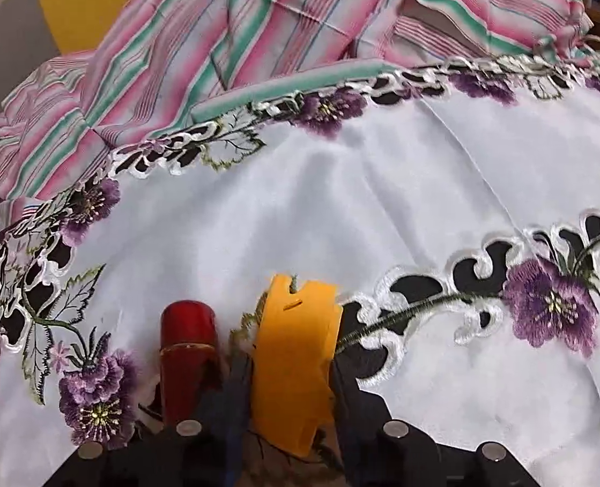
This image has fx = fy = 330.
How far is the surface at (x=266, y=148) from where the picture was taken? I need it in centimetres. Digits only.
21.0
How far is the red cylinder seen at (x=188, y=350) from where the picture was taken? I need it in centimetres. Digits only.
12.0
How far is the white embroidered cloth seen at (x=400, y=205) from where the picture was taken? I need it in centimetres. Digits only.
16.9
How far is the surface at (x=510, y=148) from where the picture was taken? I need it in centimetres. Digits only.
17.9
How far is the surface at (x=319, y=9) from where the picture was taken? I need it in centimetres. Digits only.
29.3
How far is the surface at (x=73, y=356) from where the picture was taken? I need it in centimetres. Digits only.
15.1
